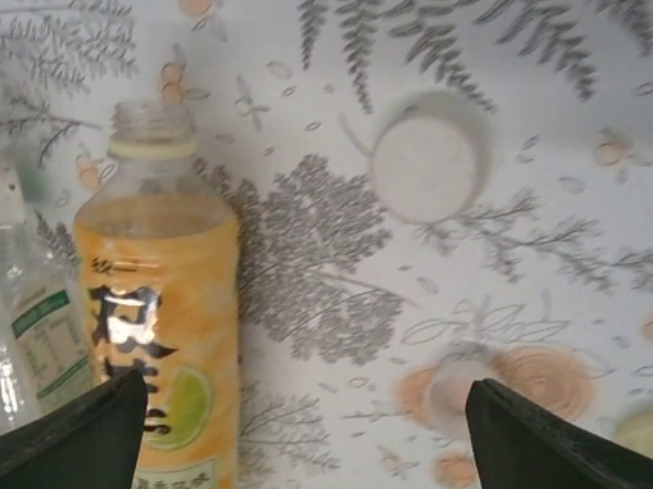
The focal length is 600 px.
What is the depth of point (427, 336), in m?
0.245
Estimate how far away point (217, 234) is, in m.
0.218
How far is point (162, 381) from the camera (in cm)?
22.7
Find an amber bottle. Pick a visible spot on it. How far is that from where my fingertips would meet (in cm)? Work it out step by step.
Where the fingertips would meet: at (304, 386), depth ~ 14.9 cm
Amber bottle: at (156, 373), depth ~ 22.5 cm
Forward = object depth - fingertip depth = 22.5 - 14.9 = 7.6 cm
Right of the fingertips ~ -5.6 cm
Down from the fingertips ~ 0.5 cm
Total distance = sqrt(forward**2 + right**2 + down**2) = sqrt(7.6**2 + (-5.6)**2 + 0.5**2) = 9.5 cm
